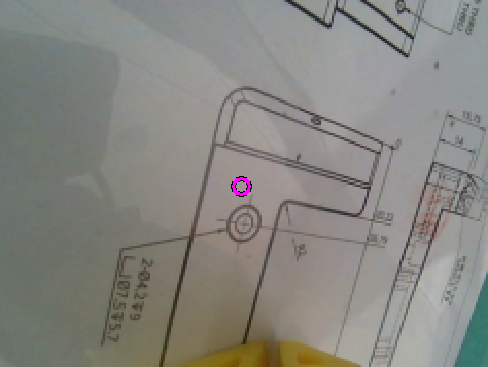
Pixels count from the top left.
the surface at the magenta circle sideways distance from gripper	0.005 metres to the left.
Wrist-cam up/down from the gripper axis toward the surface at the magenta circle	Up.
